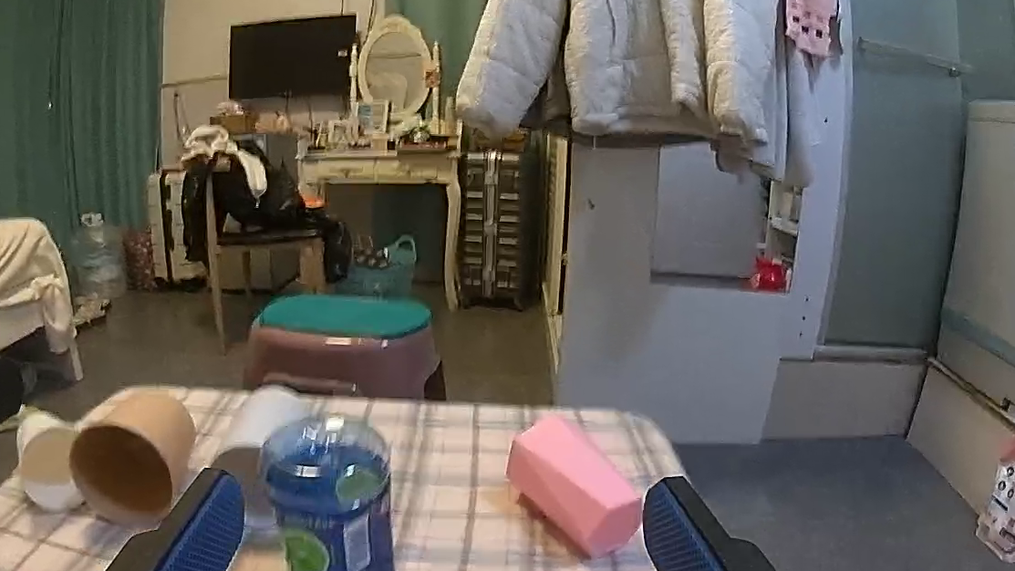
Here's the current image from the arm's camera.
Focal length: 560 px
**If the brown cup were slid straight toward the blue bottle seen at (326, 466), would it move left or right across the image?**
Right.

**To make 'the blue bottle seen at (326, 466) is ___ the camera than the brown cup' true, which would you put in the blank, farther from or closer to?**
Closer to.

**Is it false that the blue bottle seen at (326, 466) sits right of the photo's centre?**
Yes.

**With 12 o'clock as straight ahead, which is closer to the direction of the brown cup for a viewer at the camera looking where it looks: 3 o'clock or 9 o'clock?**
9 o'clock.

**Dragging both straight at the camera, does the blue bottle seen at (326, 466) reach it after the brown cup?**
No.

